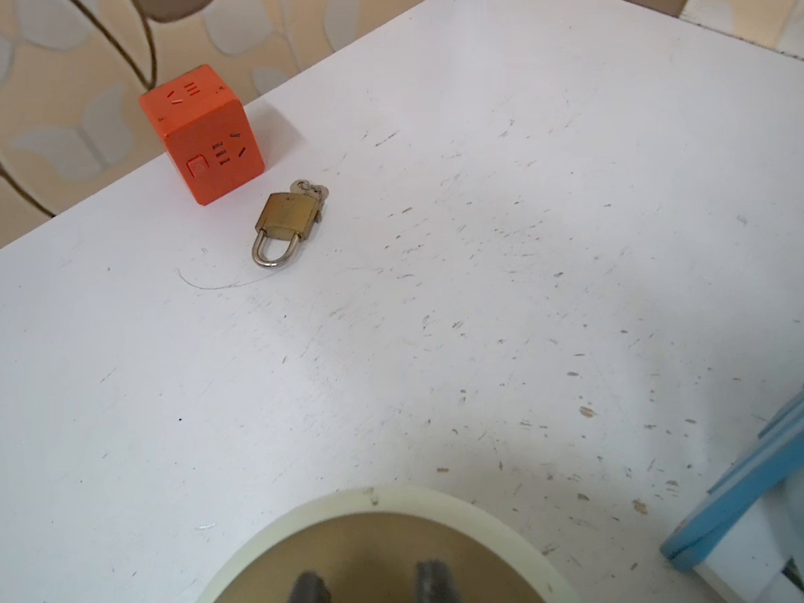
Is the orange cube socket too wide for the robot's fingers, which open to 5in?
(A) No
(B) Yes
A
With the wrist camera held in place, toward which side should the orange cube socket be moved to centre it horizontally in the image?
(A) left
(B) right
B
Judging by the image, which way, down or up, should the brass padlock go to reach the orange cube socket?
(A) down
(B) up
B
